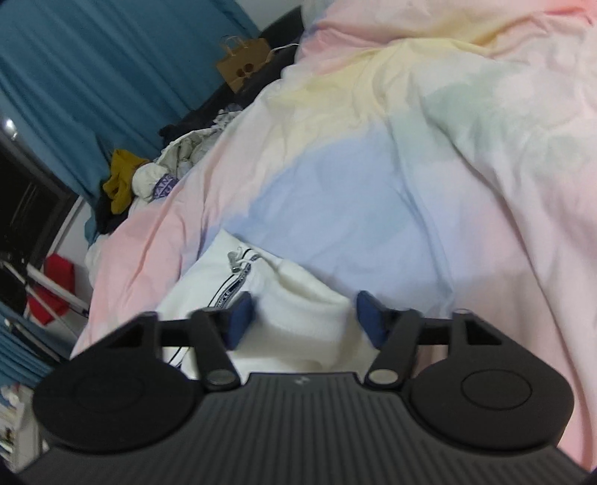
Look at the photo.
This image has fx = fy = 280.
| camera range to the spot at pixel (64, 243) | 115 centimeters. |
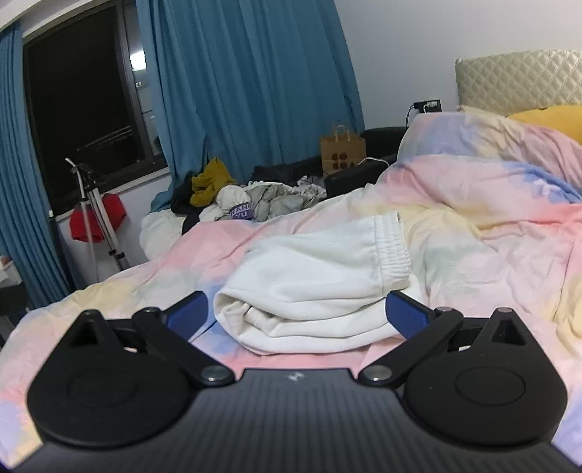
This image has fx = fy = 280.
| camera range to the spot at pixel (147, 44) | 121 centimeters. |
